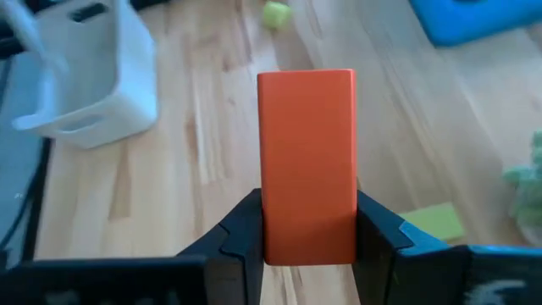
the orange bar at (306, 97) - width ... 2.9 cm
